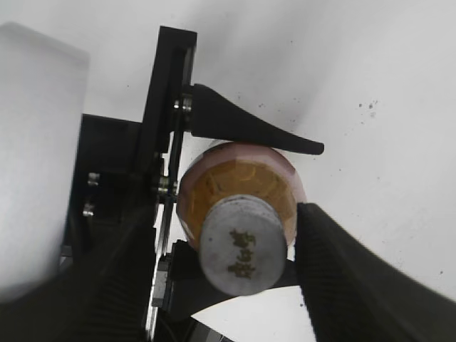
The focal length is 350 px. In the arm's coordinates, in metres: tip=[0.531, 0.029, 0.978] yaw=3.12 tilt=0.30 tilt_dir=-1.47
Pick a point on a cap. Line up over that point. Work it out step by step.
Cap: pixel (243, 246)
Where the gripper would land: (226, 231)
Gap right in the image ≈ 0.005 m
Gap up in the image ≈ -0.002 m
Image right, in the arm's axes = (cos(yaw), sin(yaw)) = (cos(3.12), sin(3.12)) = (-1.000, 0.022)
Image up, in the arm's axes = (-sin(yaw), cos(yaw)) = (-0.022, -1.000)
Move = gap right × image right + gap up × image up = 0.005 × (-1.000, 0.022) + (-0.002) × (-0.022, -1.000) = (-0.005, 0.002) m
Target = tip + move = (0.531, 0.029) + (-0.005, 0.002) = (0.526, 0.031) m
Distance to move = √((-0.005)² + 0.002²) = 0.005 m
Lined up already (within 0.02 m)? 0.005 < 0.02, so yes
